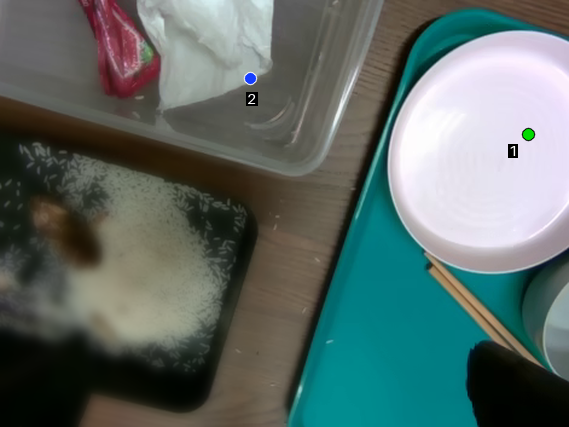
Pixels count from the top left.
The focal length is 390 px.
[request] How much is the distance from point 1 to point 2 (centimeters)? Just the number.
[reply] 23.0
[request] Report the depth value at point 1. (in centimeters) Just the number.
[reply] 32.1
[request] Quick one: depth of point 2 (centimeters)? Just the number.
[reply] 28.9
